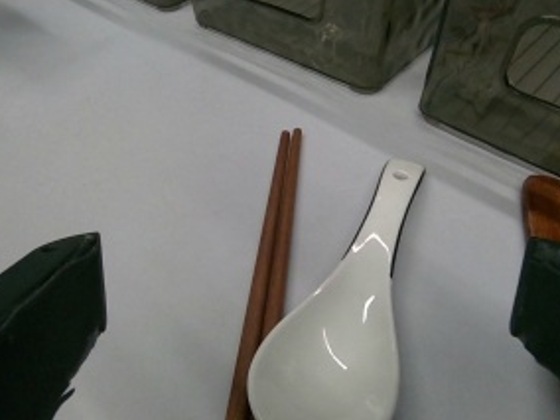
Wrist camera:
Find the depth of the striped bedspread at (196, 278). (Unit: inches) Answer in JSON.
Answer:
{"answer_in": null}
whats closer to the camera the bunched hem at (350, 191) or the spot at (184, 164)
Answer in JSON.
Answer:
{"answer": null}
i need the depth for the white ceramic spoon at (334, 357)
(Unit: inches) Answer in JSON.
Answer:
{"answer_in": 5.2}
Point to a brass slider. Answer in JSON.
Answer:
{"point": null}
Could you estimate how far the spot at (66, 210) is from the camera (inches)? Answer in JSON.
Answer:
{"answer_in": 7.7}
